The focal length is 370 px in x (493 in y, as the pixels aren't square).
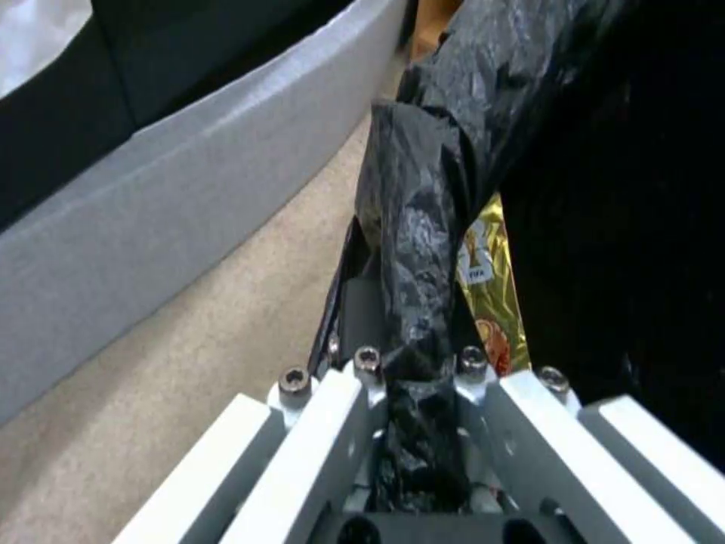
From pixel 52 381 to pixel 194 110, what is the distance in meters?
0.301

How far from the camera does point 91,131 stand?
0.372 m

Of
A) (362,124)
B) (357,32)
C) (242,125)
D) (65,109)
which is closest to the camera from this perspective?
(65,109)

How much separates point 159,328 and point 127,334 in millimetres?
41

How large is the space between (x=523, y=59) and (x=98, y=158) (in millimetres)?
434

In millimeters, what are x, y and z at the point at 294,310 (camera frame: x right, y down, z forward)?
(-103, 43, 547)

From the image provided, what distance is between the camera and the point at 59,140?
0.346 m

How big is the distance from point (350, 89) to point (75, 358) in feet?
1.736

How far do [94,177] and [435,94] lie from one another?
410 mm

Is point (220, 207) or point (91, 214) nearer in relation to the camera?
point (91, 214)

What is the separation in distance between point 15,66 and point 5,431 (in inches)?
13.24

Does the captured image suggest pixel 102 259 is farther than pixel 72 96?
Yes

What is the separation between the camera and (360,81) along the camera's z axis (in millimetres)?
721

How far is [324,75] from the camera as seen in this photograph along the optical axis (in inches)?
23.64

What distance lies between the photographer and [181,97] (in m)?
0.449

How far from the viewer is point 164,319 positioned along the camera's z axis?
0.514 metres

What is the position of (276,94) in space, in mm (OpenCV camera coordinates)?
(-124, -190, 528)

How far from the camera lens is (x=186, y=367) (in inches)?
19.00

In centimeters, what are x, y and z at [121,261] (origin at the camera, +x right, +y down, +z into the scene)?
(-29.2, -0.9, 44.1)

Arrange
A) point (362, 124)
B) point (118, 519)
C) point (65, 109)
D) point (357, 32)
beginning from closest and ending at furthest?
1. point (65, 109)
2. point (118, 519)
3. point (357, 32)
4. point (362, 124)

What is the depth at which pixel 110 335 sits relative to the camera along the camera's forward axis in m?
0.475

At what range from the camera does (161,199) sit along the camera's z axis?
448 mm

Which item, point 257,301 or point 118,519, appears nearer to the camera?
point 118,519
